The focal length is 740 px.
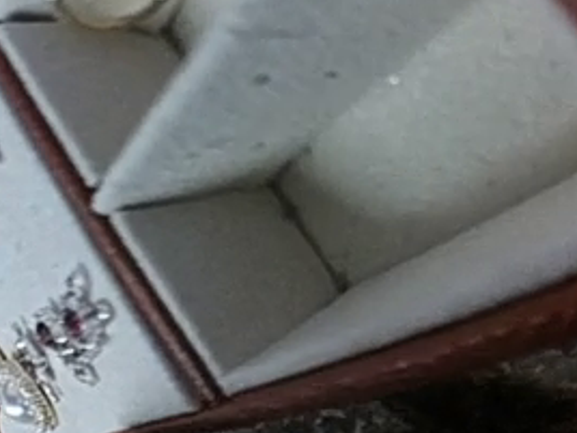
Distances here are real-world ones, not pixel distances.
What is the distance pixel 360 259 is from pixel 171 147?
0.083 feet

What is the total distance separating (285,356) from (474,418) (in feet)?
0.101

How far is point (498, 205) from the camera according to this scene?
2.44 inches

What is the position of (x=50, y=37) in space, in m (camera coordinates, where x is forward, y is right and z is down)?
(0.076, -0.026, -0.019)

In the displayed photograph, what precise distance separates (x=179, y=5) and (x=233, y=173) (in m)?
0.020

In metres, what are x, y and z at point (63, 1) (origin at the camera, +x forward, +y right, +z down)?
(0.070, -0.023, -0.021)

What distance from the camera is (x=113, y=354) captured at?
85mm

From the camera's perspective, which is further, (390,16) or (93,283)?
(93,283)

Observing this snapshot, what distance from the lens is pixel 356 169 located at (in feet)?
0.238

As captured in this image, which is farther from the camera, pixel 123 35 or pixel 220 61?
pixel 123 35

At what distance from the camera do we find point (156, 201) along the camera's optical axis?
7.5 cm

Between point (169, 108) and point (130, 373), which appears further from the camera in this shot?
point (130, 373)

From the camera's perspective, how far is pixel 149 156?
2.52 inches

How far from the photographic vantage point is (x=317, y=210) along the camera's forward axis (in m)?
0.080

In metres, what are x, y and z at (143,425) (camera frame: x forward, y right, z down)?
(0.090, -0.018, 0.027)

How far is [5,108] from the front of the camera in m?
0.077

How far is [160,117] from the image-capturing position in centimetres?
5.9

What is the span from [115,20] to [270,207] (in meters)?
0.026

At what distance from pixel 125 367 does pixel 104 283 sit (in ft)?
0.042

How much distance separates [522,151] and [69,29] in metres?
0.050

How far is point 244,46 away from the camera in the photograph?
5.0 centimetres
